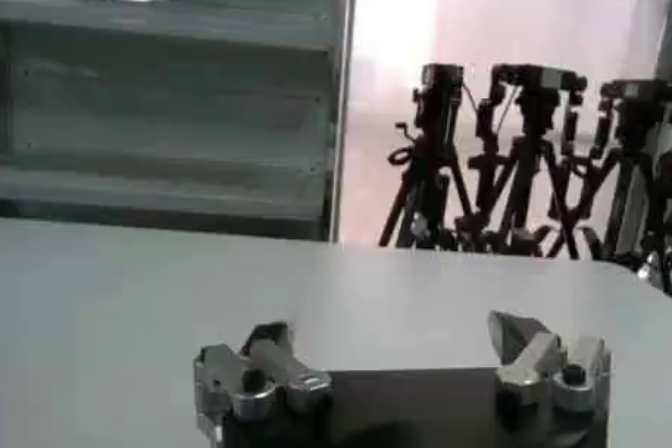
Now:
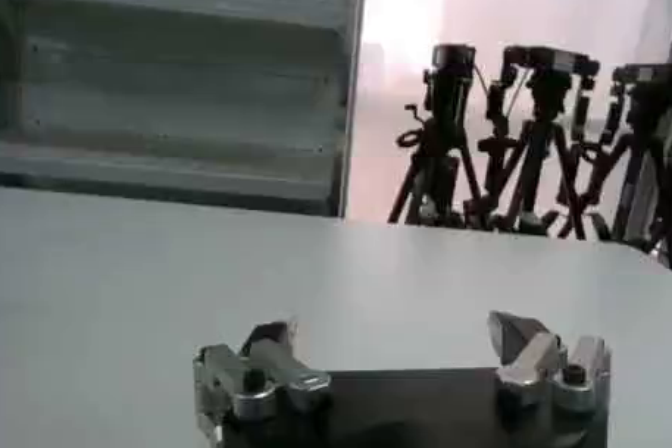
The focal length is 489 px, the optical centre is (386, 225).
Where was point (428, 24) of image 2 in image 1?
[419, 45]
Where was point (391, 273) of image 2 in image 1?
[382, 297]
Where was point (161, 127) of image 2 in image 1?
[152, 148]
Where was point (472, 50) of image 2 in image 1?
[460, 69]
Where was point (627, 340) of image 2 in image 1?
[617, 361]
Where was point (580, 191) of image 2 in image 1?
[571, 206]
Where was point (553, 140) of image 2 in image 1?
[543, 156]
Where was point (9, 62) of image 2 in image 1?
[0, 87]
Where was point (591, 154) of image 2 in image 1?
[581, 169]
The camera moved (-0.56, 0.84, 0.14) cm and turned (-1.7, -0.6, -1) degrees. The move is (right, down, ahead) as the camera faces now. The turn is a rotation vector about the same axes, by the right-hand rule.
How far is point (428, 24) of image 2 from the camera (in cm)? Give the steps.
Same point in image 1: (419, 45)
Lens distortion: small
Without the rotation = (419, 45) rotated by (1.7, 0.6, 1) degrees = (428, 29)
Parallax in y = 29 - 24 = 5 px, too small to triangulate
Depth ≈ 148.3 cm
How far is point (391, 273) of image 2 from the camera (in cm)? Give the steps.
Same point in image 1: (382, 297)
Lens distortion: small
Without the rotation = (382, 297) rotated by (1.7, 0.6, 1) degrees = (386, 282)
Parallax in y = 282 - 273 = 9 px, too small to triangulate
Depth ≈ 47.2 cm
